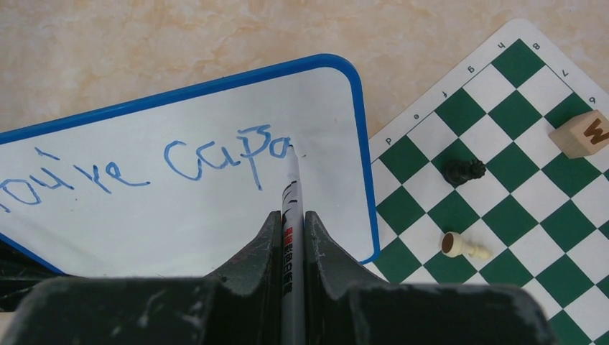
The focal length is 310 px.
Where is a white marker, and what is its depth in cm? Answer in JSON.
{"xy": [290, 183], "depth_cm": 15.2}
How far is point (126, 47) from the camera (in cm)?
37.3
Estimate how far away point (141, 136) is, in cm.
19.0
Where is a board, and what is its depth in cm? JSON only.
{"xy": [179, 223], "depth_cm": 25.1}
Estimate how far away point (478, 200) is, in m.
0.31
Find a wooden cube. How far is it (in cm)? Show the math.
Pixel: (580, 133)
Opposite edges: (572, 118), (595, 153)
Size in pixels = √((595 − 572)² + (153 − 118)²) = 42 px
Real size ≈ 3.6 cm
Distance = focal length × real size / size in pixels = 310 × 3.6 / 42 = 26.6 cm
